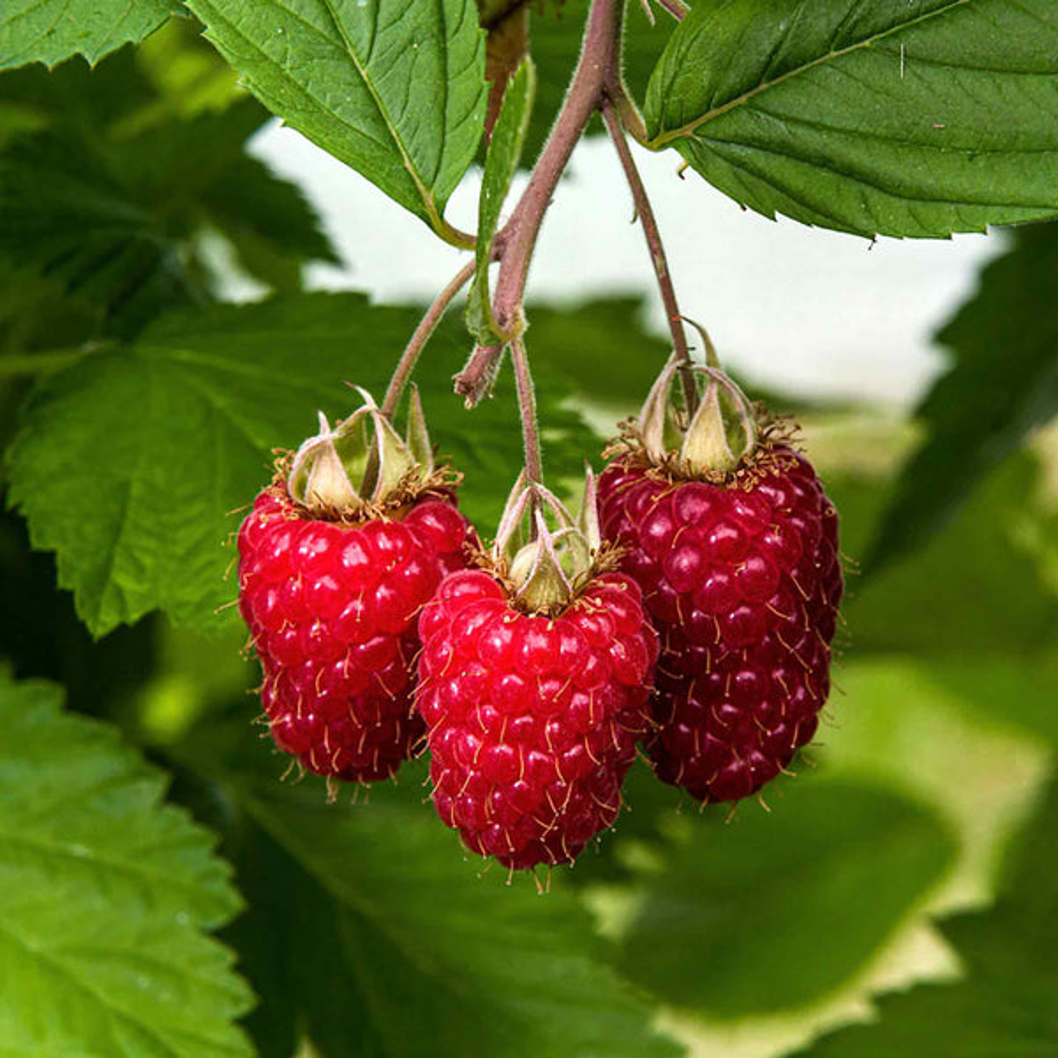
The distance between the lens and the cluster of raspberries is 17 centimeters.
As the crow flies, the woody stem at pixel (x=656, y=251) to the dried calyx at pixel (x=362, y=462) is 3 centimeters.
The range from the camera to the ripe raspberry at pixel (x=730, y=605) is 17 centimeters.
